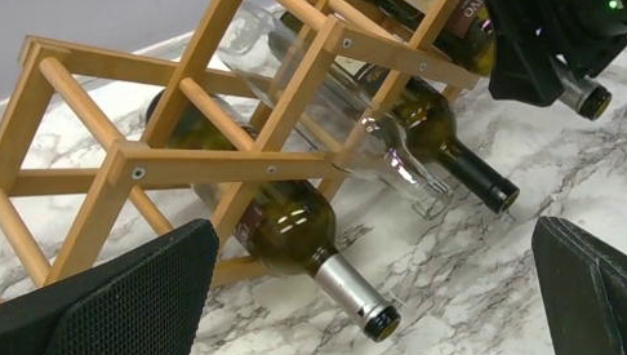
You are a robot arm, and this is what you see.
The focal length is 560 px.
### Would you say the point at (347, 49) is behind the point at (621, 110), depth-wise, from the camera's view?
no

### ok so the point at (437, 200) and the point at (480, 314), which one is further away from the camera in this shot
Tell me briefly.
Farther: the point at (480, 314)

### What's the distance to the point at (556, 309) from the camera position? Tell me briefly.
About 12.5 cm.

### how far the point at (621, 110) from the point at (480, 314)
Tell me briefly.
Around 30.3 cm, point to point.

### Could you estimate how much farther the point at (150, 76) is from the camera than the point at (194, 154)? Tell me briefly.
About 9.4 cm.

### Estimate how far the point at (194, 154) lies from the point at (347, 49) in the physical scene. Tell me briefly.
~11.9 cm

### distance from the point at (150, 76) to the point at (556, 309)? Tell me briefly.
They're about 38.3 cm apart.

